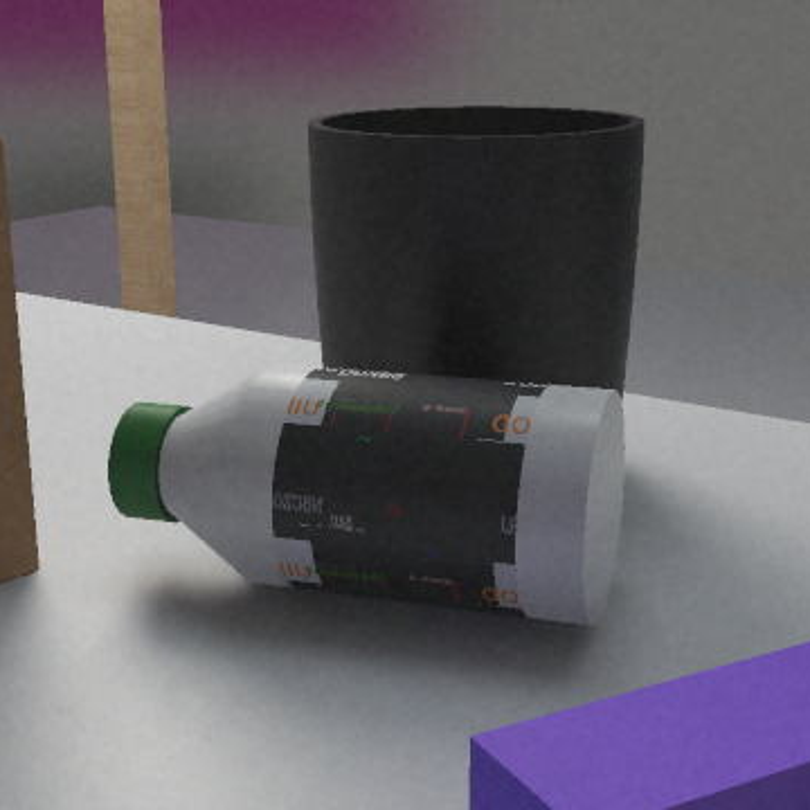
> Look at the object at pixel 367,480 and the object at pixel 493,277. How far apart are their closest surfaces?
2.5cm
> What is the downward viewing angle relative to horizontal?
17°
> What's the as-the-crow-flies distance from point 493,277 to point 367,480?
8.5cm
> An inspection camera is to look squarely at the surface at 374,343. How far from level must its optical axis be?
3°
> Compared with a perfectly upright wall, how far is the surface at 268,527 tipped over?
6°
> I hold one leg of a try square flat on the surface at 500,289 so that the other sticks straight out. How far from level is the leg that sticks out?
2°
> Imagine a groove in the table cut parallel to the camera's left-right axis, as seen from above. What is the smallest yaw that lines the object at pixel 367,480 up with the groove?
18°
